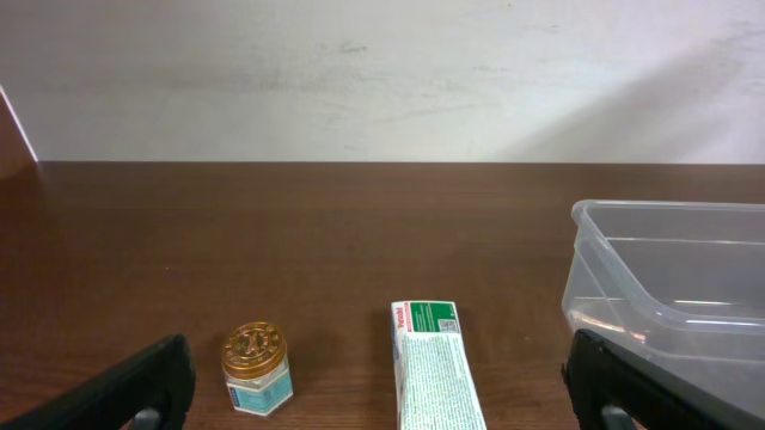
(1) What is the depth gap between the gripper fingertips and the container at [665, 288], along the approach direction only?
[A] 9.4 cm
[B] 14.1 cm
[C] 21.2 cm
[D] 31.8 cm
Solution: [C]
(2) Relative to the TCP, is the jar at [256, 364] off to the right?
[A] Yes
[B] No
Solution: [B]
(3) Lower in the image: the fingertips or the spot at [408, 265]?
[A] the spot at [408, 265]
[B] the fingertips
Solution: [B]
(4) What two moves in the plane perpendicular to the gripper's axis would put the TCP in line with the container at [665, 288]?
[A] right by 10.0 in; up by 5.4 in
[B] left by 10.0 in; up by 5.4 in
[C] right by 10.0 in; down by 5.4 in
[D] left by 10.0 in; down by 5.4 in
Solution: [C]
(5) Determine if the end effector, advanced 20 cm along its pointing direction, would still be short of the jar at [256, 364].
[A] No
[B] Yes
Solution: [A]
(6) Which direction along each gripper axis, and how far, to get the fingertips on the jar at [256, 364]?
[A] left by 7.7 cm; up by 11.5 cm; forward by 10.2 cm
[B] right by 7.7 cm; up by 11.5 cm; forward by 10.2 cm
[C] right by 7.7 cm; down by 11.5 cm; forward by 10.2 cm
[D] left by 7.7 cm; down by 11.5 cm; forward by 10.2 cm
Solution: [D]
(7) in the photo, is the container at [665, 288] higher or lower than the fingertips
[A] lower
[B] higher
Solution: [B]
